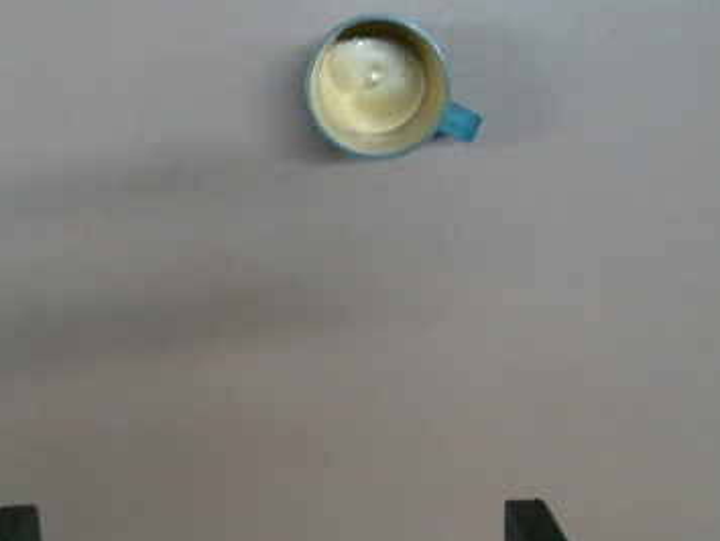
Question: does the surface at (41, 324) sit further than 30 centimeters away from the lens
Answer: yep

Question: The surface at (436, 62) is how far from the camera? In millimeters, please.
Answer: 492 millimeters or so.

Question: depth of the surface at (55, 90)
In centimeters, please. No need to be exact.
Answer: Around 53 centimeters.

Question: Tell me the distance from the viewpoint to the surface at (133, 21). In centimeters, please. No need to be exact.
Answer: Looks like 52 centimeters.

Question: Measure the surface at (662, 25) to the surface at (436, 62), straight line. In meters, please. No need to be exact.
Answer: My estimate is 0.16 meters.

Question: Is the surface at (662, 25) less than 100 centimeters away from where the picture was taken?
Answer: yep

